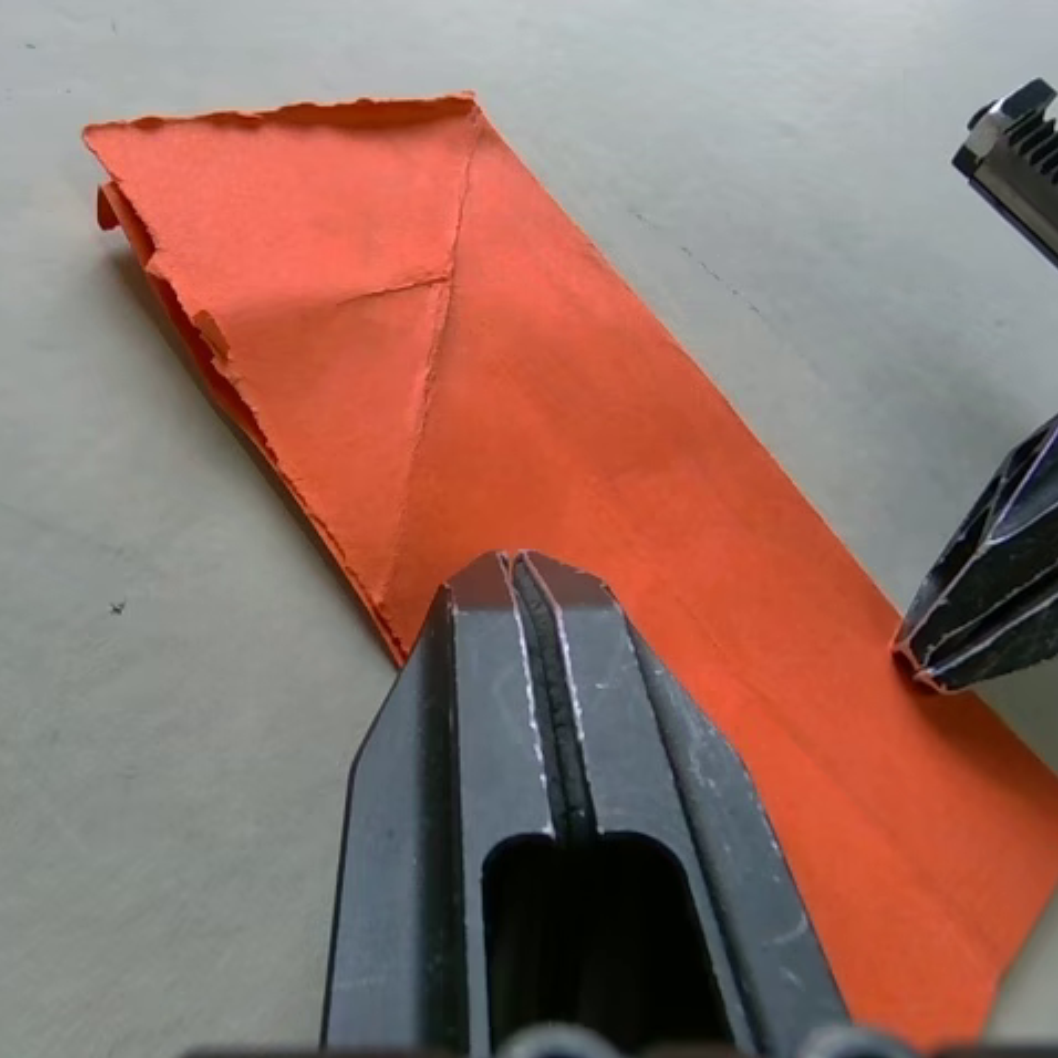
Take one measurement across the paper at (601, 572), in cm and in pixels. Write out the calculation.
Actual span ≈ 15.3 cm
Endpoints: (207, 115), (983, 1015)
Span in pixels = sqrt((983 - 207)^2 + (1015 - 115)^2) = 1188 px
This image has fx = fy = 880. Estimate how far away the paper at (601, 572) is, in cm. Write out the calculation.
Distance = focal length * actual span / span in pixels = 880 * 15.3 / 1188 = 11.3 cm
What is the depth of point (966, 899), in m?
0.110
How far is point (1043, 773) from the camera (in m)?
0.127
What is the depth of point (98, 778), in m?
0.086
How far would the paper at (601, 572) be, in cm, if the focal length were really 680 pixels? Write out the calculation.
Distance = focal length * actual span / span in pixels = 680 * 15.3 / 1188 = 8.8 cm
